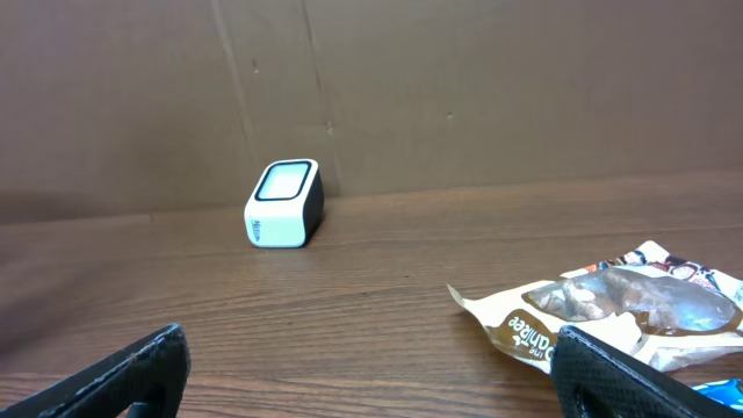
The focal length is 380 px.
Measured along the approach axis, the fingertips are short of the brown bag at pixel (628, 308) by 159 millimetres.
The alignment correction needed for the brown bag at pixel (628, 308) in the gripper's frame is 200 millimetres to the right and 119 millimetres down.
